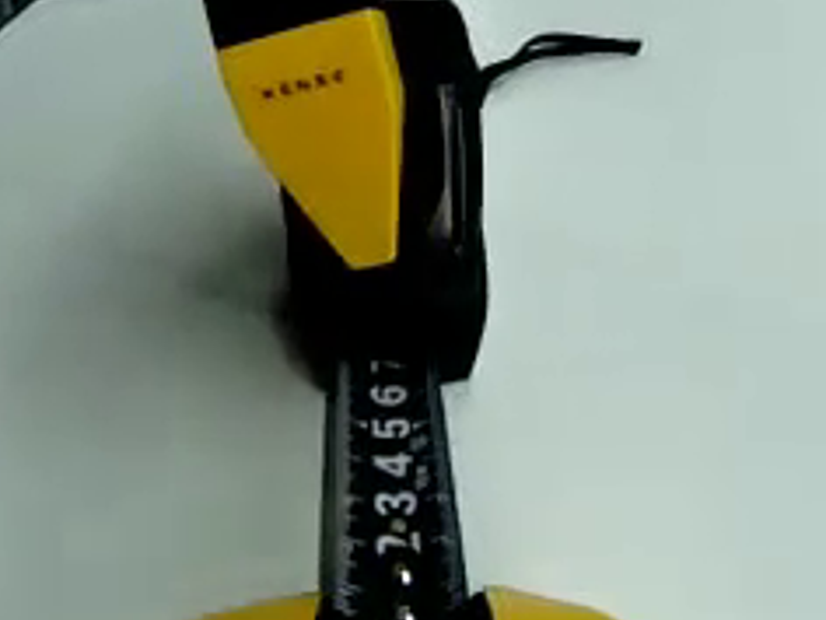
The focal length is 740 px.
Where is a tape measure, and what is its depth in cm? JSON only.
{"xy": [393, 579], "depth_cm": 11.6}
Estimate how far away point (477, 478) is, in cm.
15.4
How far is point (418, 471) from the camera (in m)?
0.137
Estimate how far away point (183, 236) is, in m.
0.233
